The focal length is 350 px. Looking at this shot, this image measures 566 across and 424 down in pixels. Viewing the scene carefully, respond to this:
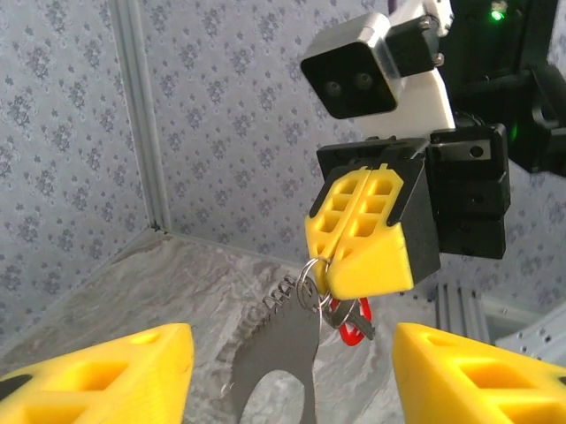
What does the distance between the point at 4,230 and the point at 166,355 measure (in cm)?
66.2

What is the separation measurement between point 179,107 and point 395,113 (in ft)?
2.233

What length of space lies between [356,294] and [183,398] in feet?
0.281

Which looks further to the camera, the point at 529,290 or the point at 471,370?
the point at 529,290

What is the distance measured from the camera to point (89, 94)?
67.2 centimetres

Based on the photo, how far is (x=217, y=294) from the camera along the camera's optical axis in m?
0.721

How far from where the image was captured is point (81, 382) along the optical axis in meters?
0.070

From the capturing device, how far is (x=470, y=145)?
0.555 ft

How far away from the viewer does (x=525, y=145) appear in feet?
0.771

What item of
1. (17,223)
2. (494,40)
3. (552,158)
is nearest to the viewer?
(494,40)

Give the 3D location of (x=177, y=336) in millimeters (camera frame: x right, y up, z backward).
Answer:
(-27, -30, -84)

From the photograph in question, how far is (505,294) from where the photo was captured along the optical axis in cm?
74.8

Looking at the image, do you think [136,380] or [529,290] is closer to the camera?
[136,380]

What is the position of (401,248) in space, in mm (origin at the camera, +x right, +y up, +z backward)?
(48, -15, -146)

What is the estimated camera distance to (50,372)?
66mm

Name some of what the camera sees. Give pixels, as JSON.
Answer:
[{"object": "keyring", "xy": [301, 284]}]

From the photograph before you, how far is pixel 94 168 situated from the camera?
28.42 inches

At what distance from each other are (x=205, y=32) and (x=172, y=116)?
0.676ft
